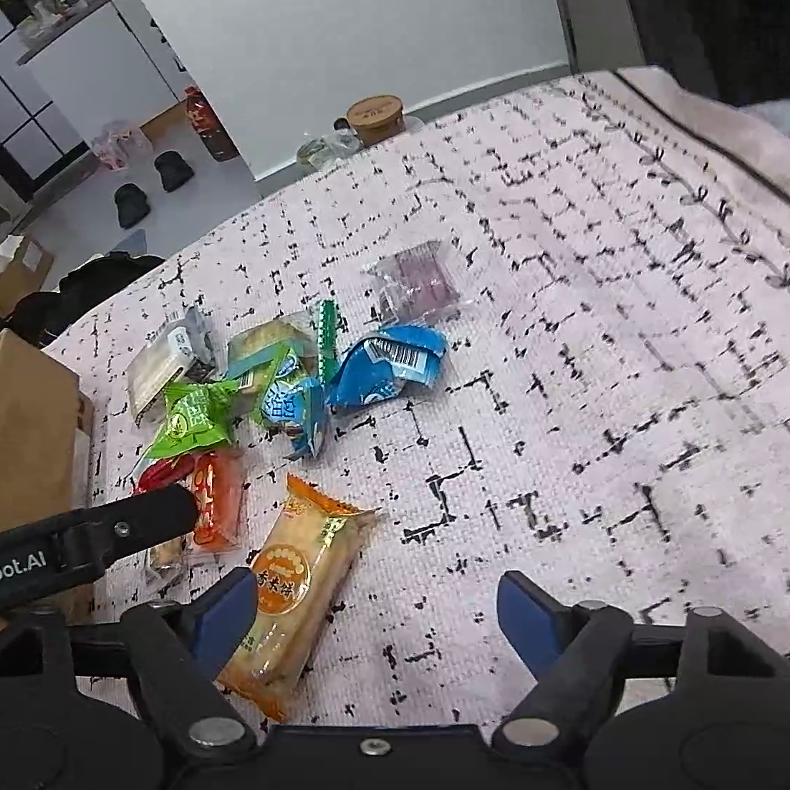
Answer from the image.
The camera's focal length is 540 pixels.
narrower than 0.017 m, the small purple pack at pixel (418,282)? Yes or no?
no
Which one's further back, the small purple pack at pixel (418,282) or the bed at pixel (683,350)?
small purple pack
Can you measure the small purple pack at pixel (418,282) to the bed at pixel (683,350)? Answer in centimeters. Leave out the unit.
13.5
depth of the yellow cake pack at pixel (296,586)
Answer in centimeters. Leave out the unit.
21.1
